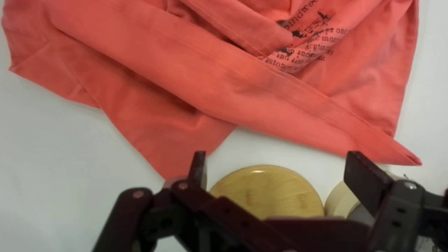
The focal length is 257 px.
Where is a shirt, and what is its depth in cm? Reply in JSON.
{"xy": [182, 73], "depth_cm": 24.8}
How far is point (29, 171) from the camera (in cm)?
30.1
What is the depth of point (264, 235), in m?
0.077
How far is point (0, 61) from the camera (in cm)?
26.7
